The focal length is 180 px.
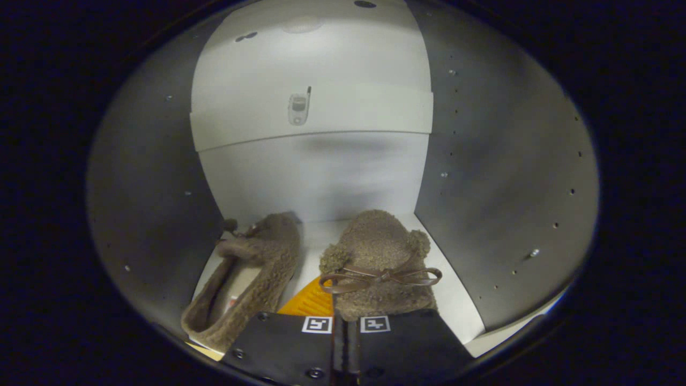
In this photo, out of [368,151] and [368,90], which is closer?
[368,90]

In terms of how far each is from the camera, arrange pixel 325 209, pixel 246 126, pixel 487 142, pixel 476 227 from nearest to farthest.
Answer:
pixel 487 142 → pixel 476 227 → pixel 246 126 → pixel 325 209

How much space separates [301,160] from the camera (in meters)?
0.22

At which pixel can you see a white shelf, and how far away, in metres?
(311, 114), 0.183 metres

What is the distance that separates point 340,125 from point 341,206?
135mm

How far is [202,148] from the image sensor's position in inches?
7.01

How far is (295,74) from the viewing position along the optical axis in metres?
0.15

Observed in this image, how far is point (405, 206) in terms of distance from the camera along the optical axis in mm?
279

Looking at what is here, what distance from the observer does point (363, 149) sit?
8.51 inches

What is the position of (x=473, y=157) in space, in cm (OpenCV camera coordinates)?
(12.6, -4.9, 13.7)

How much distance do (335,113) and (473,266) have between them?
254 mm

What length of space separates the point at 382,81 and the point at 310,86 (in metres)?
0.09

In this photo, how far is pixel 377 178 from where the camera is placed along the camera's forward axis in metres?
0.24

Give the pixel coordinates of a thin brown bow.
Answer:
(380, 277)

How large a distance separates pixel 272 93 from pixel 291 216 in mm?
208

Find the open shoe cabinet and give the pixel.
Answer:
(498, 177)

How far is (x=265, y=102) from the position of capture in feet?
0.54

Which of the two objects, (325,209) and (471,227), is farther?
(325,209)

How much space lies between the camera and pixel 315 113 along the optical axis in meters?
0.18

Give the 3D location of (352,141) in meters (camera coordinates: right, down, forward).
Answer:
(0.006, -0.084, 0.209)
